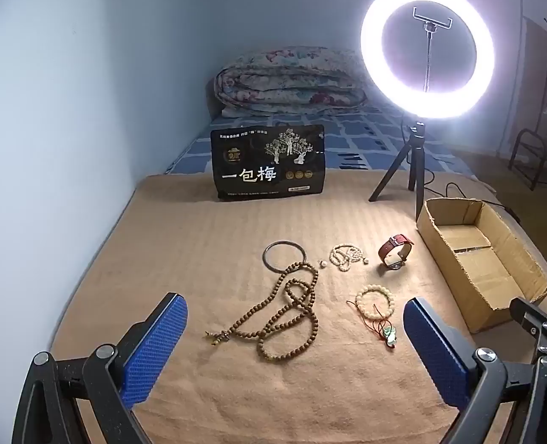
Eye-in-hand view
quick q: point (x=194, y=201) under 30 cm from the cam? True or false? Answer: False.
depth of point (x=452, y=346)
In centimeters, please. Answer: 6.4 cm.
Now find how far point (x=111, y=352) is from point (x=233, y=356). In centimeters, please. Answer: 25.9 cm.
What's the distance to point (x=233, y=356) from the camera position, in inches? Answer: 11.6 in.
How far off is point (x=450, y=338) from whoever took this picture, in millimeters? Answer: 69 mm.
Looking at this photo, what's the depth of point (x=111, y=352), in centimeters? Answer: 6.7 cm.
